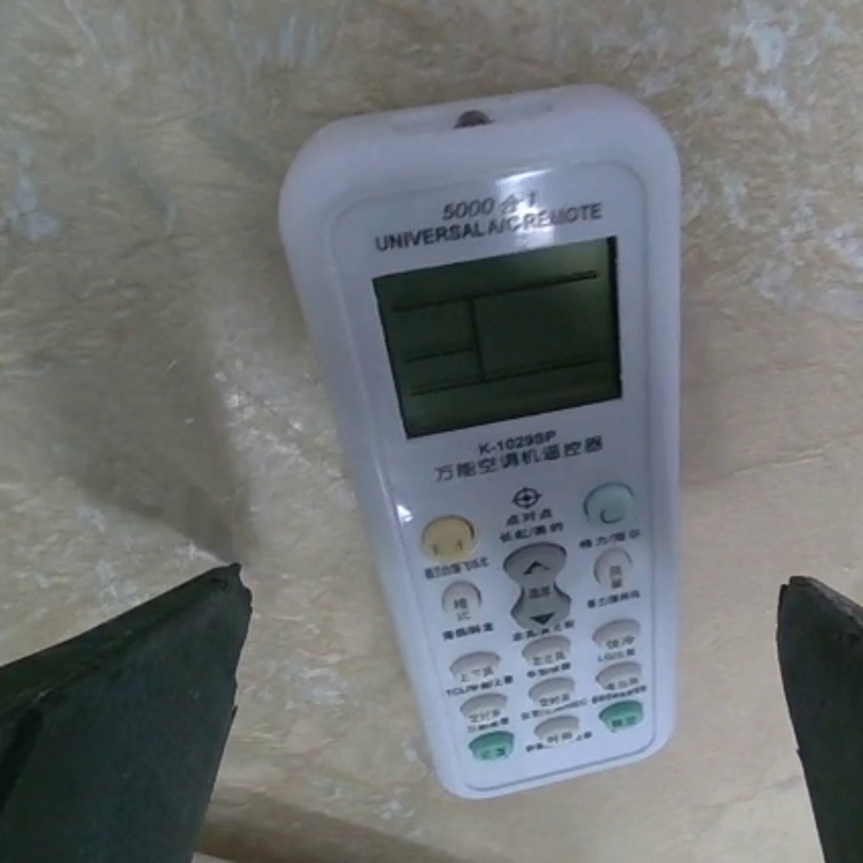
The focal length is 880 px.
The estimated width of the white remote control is 4.8 cm.
